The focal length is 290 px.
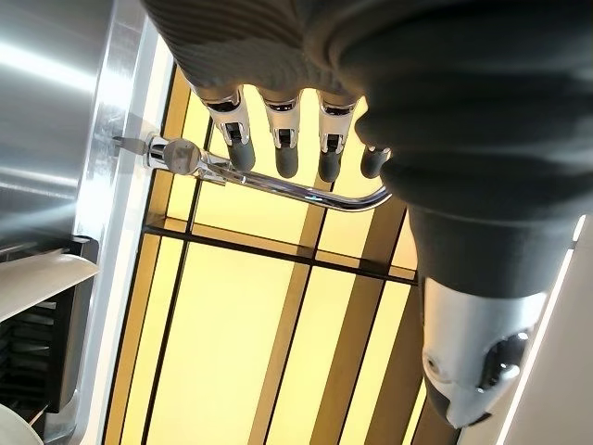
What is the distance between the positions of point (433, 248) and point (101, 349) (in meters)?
0.599

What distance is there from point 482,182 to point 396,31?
31 millimetres

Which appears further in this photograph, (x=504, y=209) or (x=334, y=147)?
(x=334, y=147)

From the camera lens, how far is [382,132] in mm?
63

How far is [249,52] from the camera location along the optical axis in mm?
79

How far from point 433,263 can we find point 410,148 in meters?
0.028

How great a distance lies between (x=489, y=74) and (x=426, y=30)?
0.012 meters

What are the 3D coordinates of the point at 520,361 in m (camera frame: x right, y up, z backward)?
(0.053, -0.030, -0.071)

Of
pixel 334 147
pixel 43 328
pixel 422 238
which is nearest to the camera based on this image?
pixel 422 238

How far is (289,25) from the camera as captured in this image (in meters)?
0.066

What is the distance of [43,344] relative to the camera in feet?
1.342

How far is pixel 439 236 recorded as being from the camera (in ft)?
0.215

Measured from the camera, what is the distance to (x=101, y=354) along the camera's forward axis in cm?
50.0

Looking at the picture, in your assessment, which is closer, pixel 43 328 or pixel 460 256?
pixel 460 256

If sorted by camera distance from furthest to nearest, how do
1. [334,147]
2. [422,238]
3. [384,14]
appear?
[334,147]
[422,238]
[384,14]

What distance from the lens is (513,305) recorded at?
63 millimetres

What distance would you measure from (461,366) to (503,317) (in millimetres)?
18

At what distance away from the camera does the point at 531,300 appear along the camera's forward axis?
6.3cm

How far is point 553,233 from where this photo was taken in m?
0.056

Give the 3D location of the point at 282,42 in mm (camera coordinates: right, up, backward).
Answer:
(-5, 50, -74)

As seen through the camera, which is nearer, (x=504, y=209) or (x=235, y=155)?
(x=504, y=209)

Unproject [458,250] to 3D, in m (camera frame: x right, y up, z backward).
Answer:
(0.034, -0.003, -0.064)
